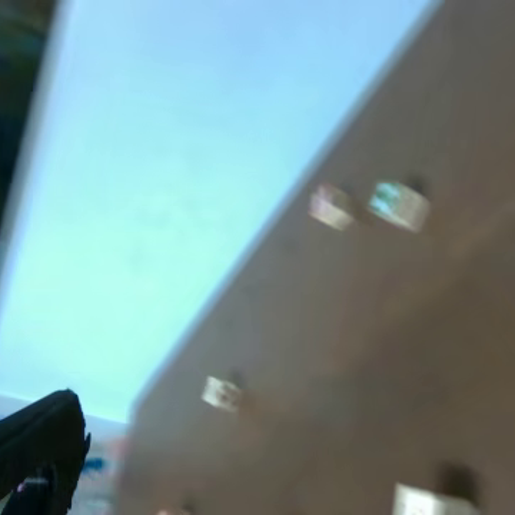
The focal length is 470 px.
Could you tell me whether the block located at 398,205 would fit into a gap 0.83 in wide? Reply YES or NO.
NO
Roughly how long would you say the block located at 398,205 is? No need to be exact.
I'd put the block located at 398,205 at 2 in.
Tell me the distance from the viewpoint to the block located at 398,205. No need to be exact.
Depth: 16 in.
